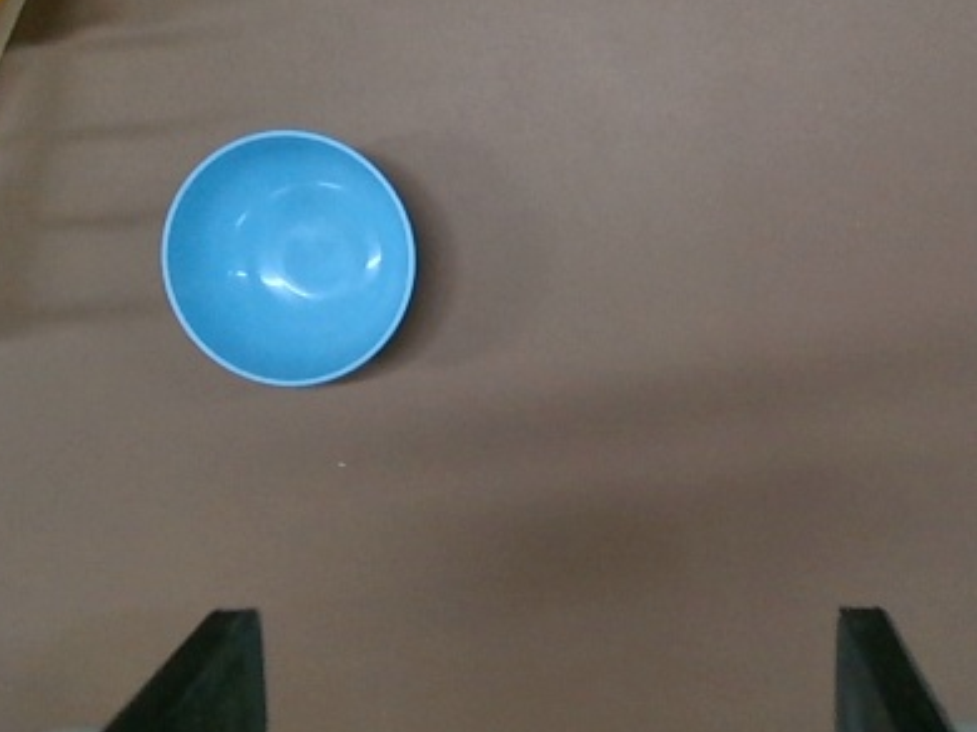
the blue bowl near x=286, y=239 offset from gripper (L/R)	left: 6.9 inches
vertical TCP jog to the blue bowl near x=286, y=239 in wrist frame	up: 1.6 inches
the blue bowl near x=286, y=239 depth	21.6 inches
